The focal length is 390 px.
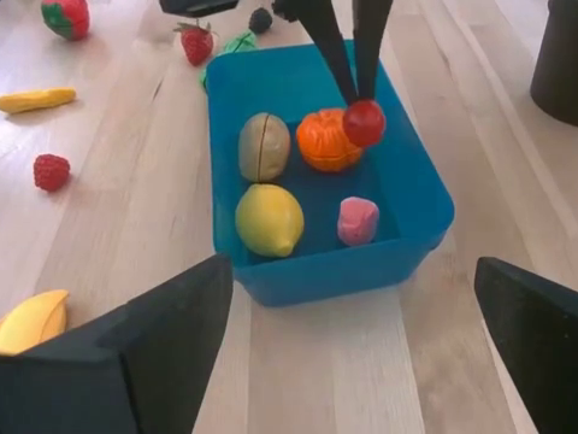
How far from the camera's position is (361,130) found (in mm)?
220

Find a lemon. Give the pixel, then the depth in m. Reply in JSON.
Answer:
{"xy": [267, 217], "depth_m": 0.240}

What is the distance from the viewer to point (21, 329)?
22.3cm

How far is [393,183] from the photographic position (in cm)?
28.4

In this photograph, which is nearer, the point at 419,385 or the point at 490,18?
the point at 419,385

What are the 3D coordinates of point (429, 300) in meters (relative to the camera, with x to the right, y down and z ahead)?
(0.090, 0.053, 0.244)

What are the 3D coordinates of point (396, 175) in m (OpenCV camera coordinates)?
(0.077, -0.030, 0.276)

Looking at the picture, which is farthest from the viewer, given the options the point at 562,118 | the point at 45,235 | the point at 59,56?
the point at 59,56

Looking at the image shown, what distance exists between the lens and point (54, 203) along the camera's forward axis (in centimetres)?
31.3

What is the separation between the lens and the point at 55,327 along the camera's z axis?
0.762 ft

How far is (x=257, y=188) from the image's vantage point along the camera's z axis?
0.837 ft

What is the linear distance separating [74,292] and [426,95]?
0.332 m

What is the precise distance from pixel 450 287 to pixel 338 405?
103 millimetres

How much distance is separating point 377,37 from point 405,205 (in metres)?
0.110

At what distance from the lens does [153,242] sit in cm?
28.5

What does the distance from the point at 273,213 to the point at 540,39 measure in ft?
1.268

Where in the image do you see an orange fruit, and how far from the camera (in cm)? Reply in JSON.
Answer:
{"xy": [322, 140], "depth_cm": 28.3}

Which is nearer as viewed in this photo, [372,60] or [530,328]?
[530,328]

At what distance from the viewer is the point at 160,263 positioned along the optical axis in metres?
0.275
